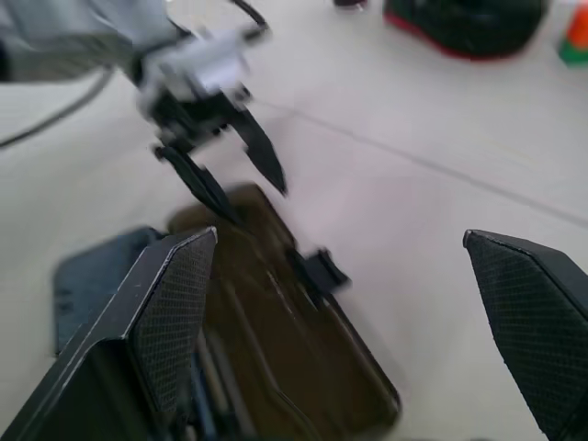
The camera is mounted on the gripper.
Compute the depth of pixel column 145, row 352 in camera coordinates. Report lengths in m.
0.060 meters or so.
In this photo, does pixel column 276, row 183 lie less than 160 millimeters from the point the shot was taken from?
no
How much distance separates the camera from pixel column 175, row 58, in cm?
21.7 centimeters or so.
